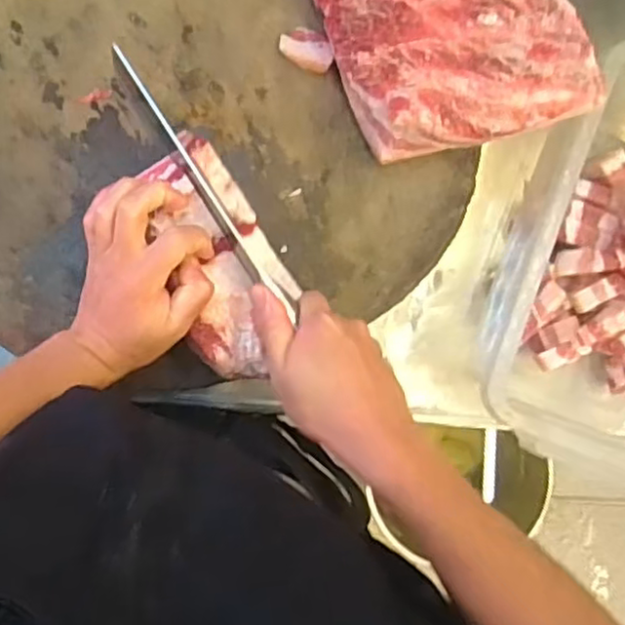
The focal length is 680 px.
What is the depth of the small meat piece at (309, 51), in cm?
53.4
